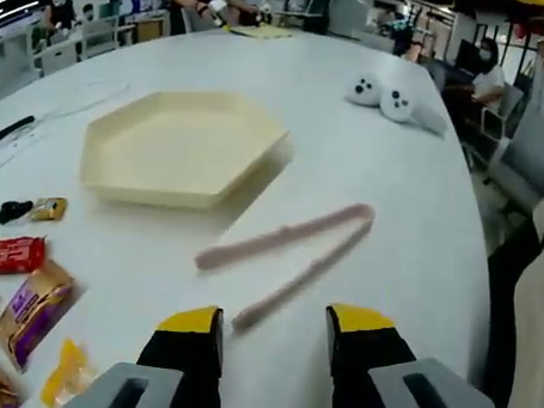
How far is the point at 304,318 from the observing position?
141mm

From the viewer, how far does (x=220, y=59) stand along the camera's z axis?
571 millimetres

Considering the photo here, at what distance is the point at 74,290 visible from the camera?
0.127m

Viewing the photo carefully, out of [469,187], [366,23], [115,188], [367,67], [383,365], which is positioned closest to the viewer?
[383,365]

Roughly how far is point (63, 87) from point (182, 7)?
0.934 meters

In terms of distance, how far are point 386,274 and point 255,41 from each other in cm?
98.4

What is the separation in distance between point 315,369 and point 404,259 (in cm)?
11.2

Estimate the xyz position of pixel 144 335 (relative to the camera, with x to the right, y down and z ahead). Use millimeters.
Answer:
(-74, 78, 120)

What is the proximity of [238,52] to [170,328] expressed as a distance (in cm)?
76.6

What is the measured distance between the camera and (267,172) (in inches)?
9.44

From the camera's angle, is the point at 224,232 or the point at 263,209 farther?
the point at 263,209

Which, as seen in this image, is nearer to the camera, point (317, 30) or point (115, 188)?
point (115, 188)

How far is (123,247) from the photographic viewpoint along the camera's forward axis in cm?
16.0

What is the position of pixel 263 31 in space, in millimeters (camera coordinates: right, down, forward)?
(-42, -879, 1084)

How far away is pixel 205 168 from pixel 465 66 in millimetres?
3458

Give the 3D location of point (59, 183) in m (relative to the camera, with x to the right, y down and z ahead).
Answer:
(-0.221, -0.017, 0.194)

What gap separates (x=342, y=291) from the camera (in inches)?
6.17

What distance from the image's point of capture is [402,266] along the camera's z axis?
0.174 metres

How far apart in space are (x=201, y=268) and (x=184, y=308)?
0.098 feet

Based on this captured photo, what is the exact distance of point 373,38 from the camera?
3.878 metres

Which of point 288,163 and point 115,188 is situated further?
point 288,163

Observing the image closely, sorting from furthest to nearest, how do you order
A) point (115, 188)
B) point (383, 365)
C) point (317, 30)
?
point (317, 30) > point (115, 188) > point (383, 365)

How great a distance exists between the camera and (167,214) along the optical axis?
0.188 m
